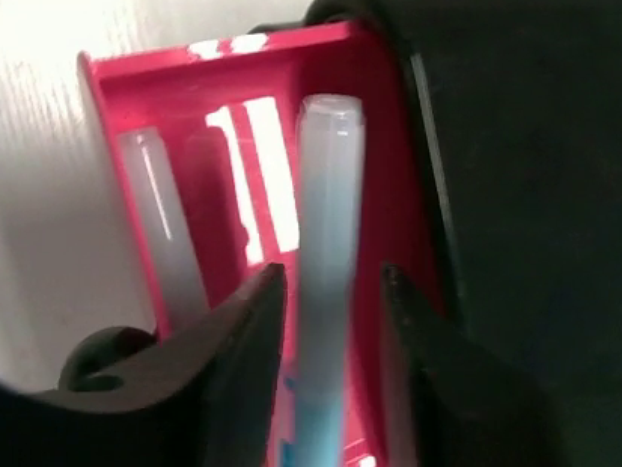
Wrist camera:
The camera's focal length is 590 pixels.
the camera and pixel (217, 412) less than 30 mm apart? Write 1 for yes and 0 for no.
0
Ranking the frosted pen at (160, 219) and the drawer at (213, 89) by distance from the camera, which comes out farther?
the drawer
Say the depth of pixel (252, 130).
198 mm
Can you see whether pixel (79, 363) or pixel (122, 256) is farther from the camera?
pixel (122, 256)
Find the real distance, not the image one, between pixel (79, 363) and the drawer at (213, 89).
90 mm
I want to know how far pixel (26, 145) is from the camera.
281 mm
